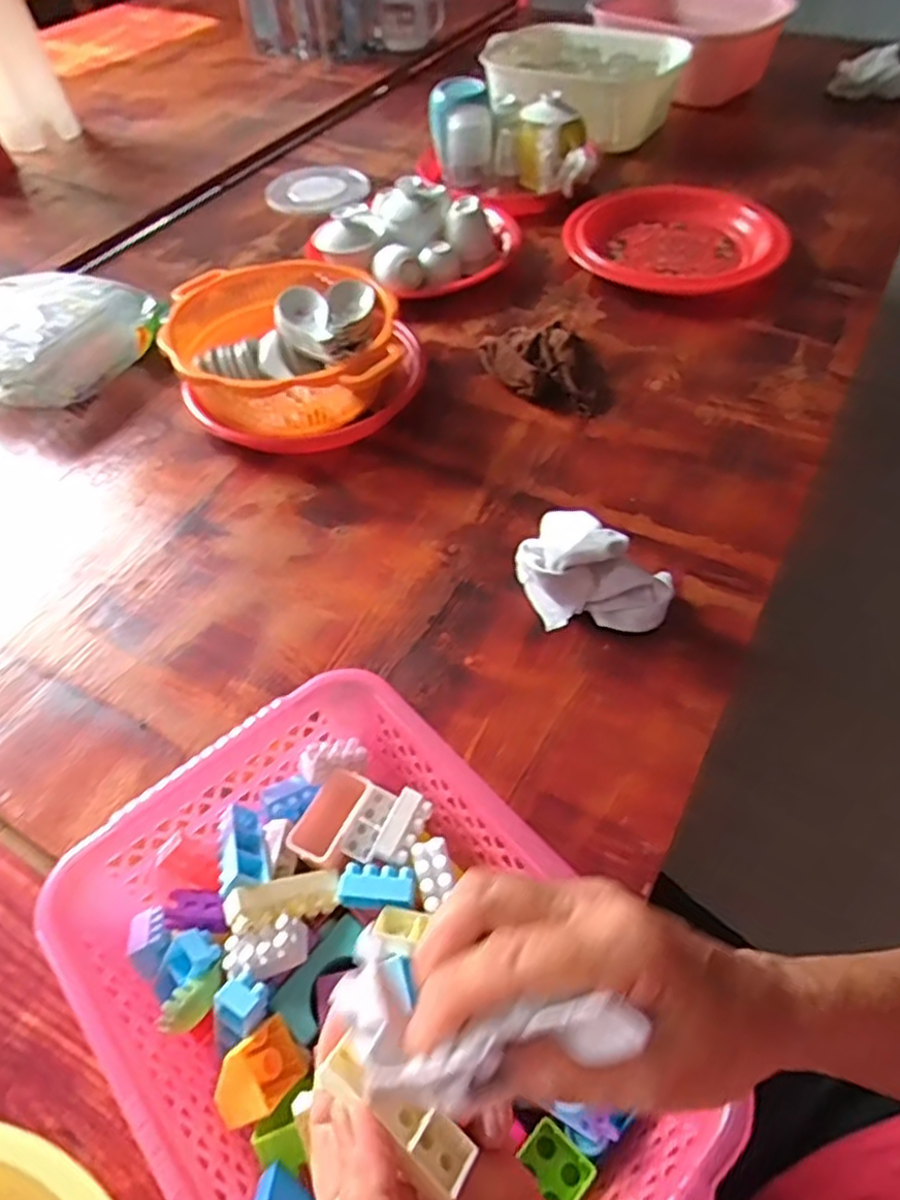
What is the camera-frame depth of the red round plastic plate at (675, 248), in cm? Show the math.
Edge pixels: (562, 241), (790, 241)
Real size across the line of sight ≈ 26.8 cm
Size in pixels = 790 - 562 = 228 px
Focal length ≈ 730 px
Depth = focal length * real size / size in pixels = 730 * 26.8 / 228 = 85.8 cm
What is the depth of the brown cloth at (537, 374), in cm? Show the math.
Edge pixels: (508, 330), (597, 413)
Real size across the line of sight ≈ 12.3 cm
Size in pixels = sqrt((597 - 508)^2 + (413 - 330)^2) = 122 px
Depth = focal length * real size / size in pixels = 730 * 12.3 / 122 = 73.6 cm
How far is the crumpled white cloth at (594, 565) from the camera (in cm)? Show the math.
Edge pixels: (515, 574), (671, 575)
Real size across the line of sight ≈ 11.6 cm
Size in pixels = sqrt((671 - 515)^2 + (575 - 574)^2) = 156 px
Depth = focal length * real size / size in pixels = 730 * 11.6 / 156 = 54.3 cm
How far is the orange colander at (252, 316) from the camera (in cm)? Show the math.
Edge pixels: (158, 349), (402, 349)
Real size across the line of sight ≈ 24.1 cm
Size in pixels = 402 - 158 = 244 px
Depth = focal length * real size / size in pixels = 730 * 24.1 / 244 = 72.1 cm
